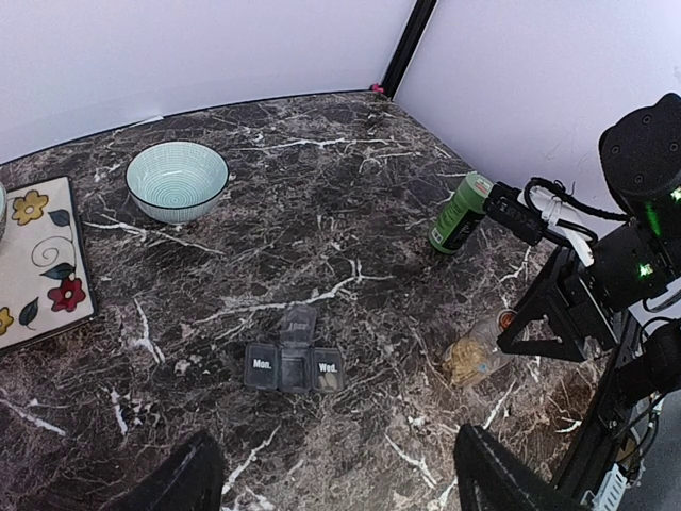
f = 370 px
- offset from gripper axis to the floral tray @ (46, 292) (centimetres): 27.6 left and 5.5 down
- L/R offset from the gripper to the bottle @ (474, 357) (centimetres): 13.8 right
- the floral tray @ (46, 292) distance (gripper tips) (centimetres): 33.1
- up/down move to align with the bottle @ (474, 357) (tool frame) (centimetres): 14.0 down
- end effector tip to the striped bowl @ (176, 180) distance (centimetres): 36.9
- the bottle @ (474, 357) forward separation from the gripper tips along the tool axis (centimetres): 20.5
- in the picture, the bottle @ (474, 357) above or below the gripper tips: above
